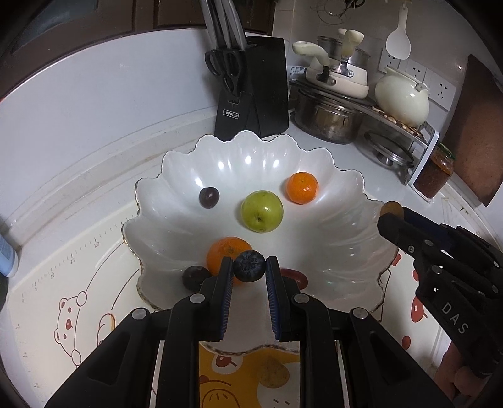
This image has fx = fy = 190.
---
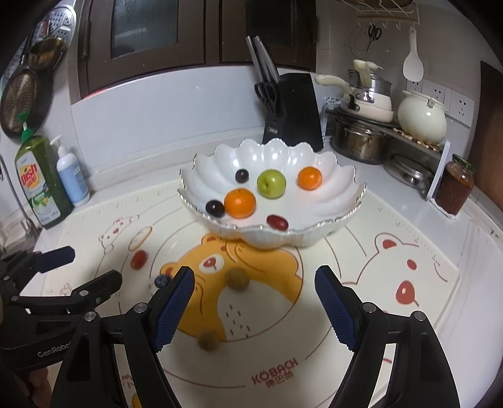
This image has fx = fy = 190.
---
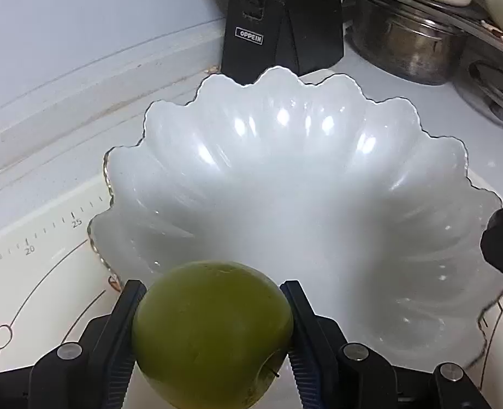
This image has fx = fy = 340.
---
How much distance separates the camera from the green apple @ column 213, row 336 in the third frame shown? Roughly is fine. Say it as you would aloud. eight centimetres
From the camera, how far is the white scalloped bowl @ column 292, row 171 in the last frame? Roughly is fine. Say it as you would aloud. thirty centimetres
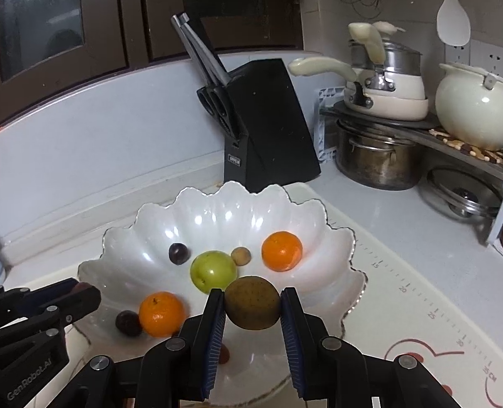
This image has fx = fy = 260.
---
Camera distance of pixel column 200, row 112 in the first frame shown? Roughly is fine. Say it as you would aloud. thirty-seven centimetres
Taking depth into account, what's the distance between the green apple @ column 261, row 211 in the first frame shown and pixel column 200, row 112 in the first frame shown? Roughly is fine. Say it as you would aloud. thirty centimetres
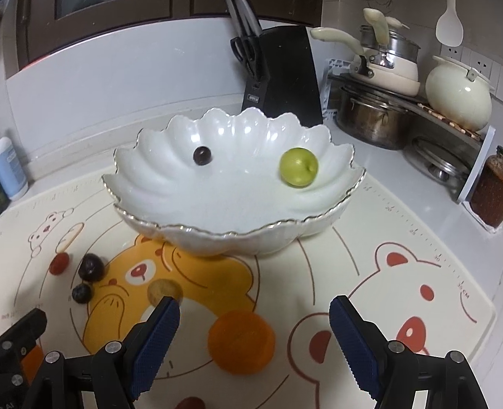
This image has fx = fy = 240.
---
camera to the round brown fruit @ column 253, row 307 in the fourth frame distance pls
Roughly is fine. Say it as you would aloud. ten centimetres
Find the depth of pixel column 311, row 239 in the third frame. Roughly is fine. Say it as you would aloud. twenty-six centimetres
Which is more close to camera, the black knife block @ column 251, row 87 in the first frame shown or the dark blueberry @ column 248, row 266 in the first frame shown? the dark blueberry
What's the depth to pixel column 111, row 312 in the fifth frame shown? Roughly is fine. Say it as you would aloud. sixteen centimetres
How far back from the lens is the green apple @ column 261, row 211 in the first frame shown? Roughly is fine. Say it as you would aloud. twenty-one centimetres
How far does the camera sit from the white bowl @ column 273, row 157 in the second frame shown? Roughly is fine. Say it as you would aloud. thirty-nine centimetres
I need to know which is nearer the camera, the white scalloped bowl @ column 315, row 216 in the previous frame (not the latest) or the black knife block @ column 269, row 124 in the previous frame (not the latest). the white scalloped bowl
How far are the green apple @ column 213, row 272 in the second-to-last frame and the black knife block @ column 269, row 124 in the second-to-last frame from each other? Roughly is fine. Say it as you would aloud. twenty-five centimetres
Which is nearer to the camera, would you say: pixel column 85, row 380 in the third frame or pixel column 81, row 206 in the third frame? pixel column 85, row 380 in the third frame
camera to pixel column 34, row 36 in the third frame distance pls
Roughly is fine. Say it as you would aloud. twenty-five centimetres
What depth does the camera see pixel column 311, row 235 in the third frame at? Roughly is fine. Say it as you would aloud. twenty-six centimetres
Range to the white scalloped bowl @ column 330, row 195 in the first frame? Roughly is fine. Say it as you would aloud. twenty-six centimetres
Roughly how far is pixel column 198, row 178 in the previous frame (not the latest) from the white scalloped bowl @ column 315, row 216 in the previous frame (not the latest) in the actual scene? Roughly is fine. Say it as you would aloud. twenty-eight centimetres
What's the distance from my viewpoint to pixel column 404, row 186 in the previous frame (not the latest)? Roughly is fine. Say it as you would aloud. forty-three centimetres
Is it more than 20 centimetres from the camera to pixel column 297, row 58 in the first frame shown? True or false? true
